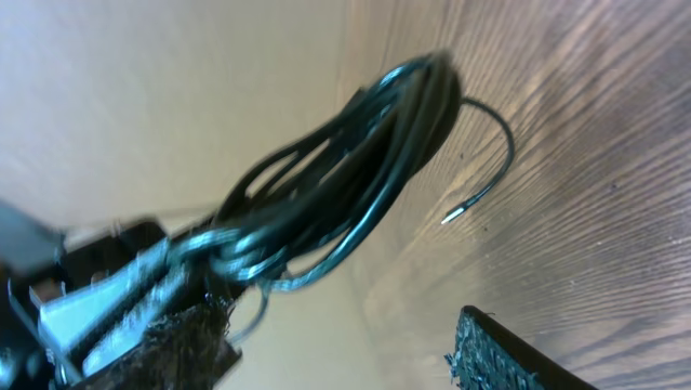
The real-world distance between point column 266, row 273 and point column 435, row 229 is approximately 35.7 cm.
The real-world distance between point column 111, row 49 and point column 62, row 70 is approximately 8.9 cm.
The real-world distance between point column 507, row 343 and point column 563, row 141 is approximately 20.7 cm.
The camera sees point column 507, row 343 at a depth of 7.1 cm.
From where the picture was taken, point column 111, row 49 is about 53.2 cm away.
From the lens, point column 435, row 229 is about 44.1 cm away.
